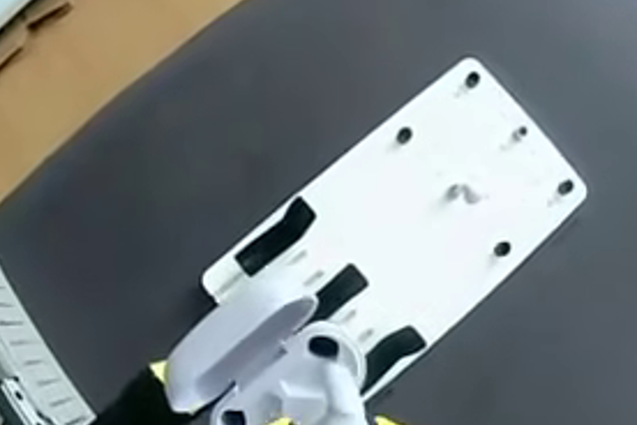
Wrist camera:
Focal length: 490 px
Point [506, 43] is 0.0 cm above the table.
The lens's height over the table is 38.5 cm.
